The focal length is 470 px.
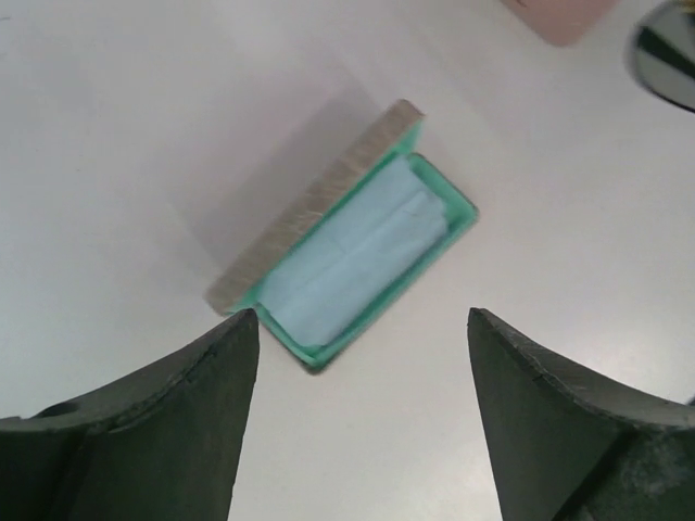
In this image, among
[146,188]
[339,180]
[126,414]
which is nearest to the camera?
[126,414]

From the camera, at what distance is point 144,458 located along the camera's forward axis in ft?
0.24

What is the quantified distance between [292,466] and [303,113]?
25.3 centimetres

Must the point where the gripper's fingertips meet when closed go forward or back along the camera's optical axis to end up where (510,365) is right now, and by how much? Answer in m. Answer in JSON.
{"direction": "back", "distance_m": 0.047}

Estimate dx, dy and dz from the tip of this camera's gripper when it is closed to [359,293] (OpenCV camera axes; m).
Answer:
(0.004, 0.005, 0.183)

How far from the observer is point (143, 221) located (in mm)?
351

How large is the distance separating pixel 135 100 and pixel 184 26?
6.8 cm

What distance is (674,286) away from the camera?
316 millimetres

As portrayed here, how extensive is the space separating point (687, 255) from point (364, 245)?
0.23 m

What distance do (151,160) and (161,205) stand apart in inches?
1.41

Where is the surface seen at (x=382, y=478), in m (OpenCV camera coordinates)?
(0.025, 0.150, 0.319)

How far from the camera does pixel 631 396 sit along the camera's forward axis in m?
0.08

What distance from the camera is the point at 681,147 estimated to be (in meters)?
0.33

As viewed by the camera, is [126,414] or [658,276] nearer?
[126,414]

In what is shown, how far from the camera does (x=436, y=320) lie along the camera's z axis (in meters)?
0.33

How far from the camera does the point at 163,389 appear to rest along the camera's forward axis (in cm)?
8.5

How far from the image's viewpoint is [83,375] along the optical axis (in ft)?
1.12

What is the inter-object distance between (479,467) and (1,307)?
1.188ft

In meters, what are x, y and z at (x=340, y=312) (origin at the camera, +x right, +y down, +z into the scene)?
(-0.005, 0.036, 0.332)

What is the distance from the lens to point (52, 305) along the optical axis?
0.35 meters

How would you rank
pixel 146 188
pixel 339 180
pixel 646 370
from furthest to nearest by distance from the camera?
pixel 146 188 → pixel 646 370 → pixel 339 180

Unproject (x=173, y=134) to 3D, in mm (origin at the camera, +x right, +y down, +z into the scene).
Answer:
(-130, -95, 356)

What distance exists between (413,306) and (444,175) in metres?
0.10

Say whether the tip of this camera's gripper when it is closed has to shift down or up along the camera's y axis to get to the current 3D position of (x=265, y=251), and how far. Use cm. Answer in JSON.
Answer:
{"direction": "up", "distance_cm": 2.4}

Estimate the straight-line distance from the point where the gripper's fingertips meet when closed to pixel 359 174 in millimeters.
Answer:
126

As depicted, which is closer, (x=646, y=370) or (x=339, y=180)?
(x=339, y=180)

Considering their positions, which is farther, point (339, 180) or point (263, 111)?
point (263, 111)
